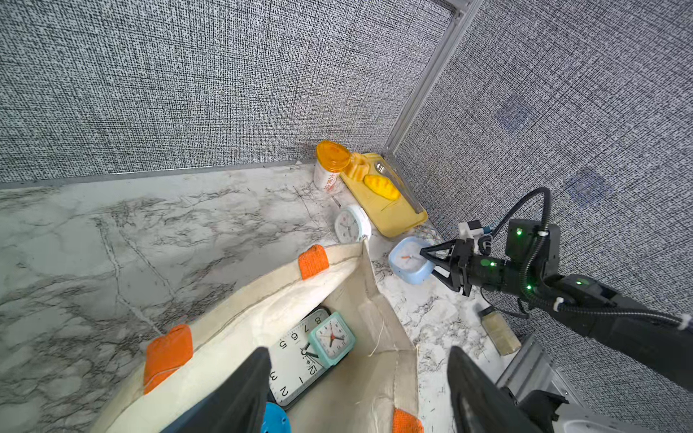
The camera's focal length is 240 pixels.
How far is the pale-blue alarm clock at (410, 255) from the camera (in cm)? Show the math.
Physical size ≈ 9.2 cm
Edges: (398, 243), (429, 276)
Size in the image = sqrt((429 - 398)^2 + (276 - 243)^2) = 45 px
Distance = focal length * physical size / size in the image = 240 * 9.2 / 45 = 49.1 cm
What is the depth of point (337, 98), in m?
0.662
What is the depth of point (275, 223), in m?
0.559
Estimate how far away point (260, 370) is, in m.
0.084
